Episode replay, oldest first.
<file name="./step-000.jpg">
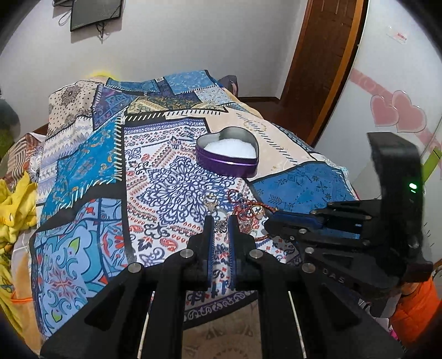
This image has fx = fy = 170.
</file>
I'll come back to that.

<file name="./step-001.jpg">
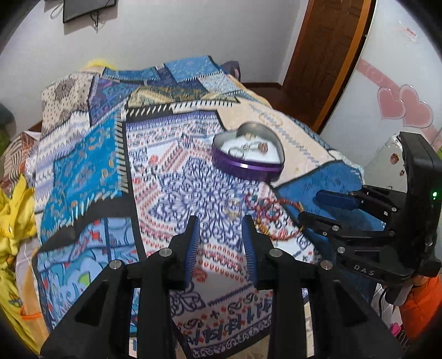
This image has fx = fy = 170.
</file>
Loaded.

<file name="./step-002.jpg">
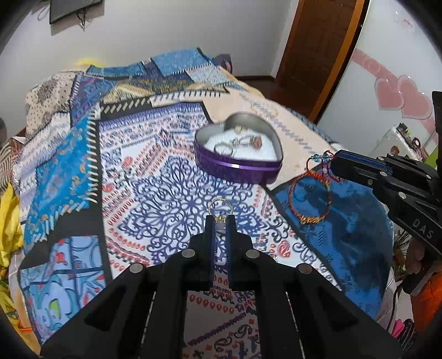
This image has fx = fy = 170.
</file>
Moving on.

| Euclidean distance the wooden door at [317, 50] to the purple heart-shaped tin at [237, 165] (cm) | 192.9 |
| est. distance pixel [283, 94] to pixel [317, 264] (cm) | 208.2 |
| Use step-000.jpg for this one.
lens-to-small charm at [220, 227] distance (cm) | 19.0 |
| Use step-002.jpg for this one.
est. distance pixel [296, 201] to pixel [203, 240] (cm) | 12.0 |
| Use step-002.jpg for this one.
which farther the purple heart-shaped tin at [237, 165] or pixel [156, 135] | pixel [156, 135] |
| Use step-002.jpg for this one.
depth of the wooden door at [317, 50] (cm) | 116.8 |
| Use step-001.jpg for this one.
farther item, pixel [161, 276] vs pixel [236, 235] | pixel [236, 235] |
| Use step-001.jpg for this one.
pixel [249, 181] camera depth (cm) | 21.9 |
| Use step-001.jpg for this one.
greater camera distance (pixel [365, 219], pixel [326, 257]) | pixel [365, 219] |
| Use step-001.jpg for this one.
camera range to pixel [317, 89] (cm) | 147.0 |
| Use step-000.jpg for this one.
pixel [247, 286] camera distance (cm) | 6.8 |
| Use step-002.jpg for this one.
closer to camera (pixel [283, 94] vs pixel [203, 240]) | pixel [203, 240] |
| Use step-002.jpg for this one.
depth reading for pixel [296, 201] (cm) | 16.8 |
